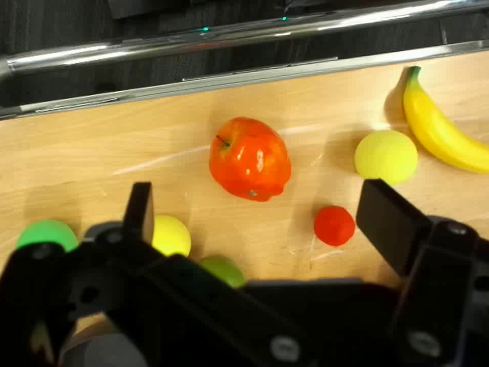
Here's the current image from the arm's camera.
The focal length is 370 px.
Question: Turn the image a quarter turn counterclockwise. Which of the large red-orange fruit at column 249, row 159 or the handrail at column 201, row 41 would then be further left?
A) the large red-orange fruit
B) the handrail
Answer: B)

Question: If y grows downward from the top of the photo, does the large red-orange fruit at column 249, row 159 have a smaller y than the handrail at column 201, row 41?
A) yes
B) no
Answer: B)

